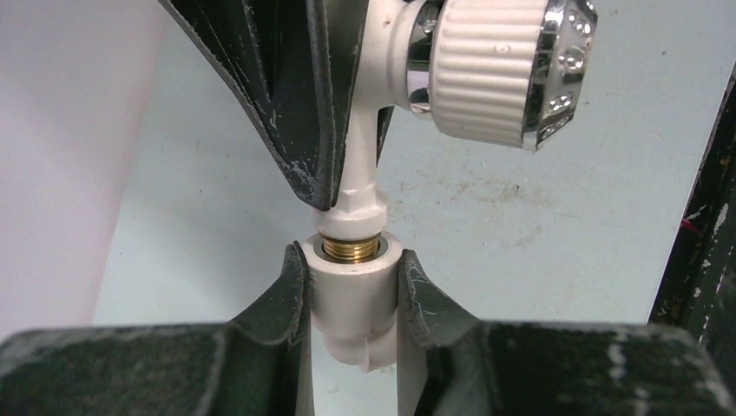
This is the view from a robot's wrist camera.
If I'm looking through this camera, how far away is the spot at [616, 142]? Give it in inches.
9.9

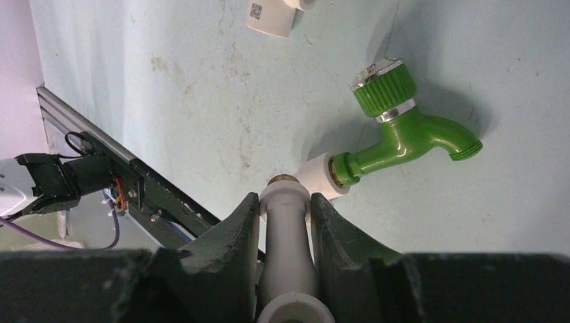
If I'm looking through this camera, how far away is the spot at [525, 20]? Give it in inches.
6.4

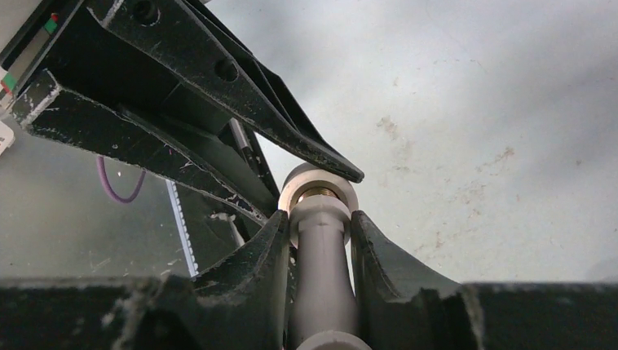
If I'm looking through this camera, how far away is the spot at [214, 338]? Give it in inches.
2.0

